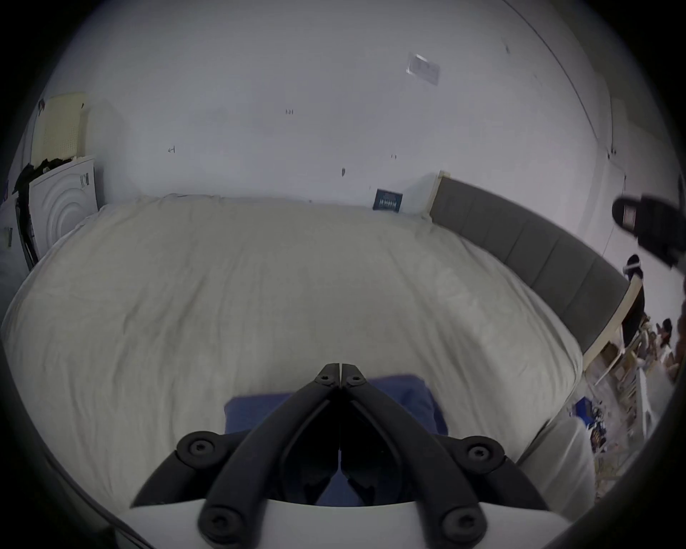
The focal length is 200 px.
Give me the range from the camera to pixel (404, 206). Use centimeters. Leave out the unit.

120.6

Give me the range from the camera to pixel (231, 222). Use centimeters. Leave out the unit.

58.1

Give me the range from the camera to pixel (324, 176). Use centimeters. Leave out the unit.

100.5

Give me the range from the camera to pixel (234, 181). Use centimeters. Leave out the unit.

89.6

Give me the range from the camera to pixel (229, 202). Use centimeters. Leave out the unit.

76.2

